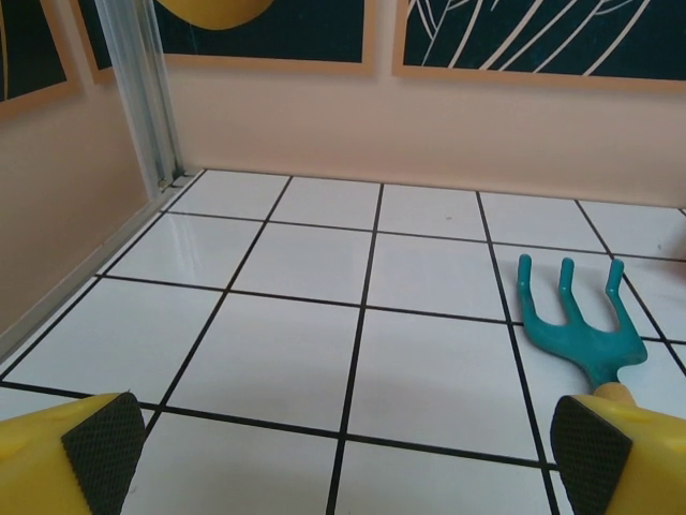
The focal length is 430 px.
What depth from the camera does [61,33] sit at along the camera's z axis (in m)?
0.358

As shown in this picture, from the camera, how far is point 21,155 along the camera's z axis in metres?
0.323

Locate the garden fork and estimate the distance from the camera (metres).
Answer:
[573, 323], 0.277 metres

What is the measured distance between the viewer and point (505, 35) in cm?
39.7

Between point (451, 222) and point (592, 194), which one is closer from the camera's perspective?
point (451, 222)

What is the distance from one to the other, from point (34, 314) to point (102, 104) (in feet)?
0.757

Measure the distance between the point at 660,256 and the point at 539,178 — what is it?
15.1 cm

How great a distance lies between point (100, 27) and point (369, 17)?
0.848ft

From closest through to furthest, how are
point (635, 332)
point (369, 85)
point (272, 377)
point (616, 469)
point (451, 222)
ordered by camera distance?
point (616, 469), point (272, 377), point (635, 332), point (451, 222), point (369, 85)

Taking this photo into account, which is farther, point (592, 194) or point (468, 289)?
point (592, 194)

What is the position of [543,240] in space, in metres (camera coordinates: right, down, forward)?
(0.178, -0.017, 0.370)

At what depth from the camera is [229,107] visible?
0.475m

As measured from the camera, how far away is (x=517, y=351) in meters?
0.265

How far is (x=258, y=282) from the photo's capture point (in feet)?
1.036

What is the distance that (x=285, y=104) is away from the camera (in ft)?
1.521

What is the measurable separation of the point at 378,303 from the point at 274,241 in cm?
11.3

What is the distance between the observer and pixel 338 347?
0.266 meters

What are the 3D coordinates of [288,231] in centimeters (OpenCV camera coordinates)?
(-4.6, -2.5, 37.6)
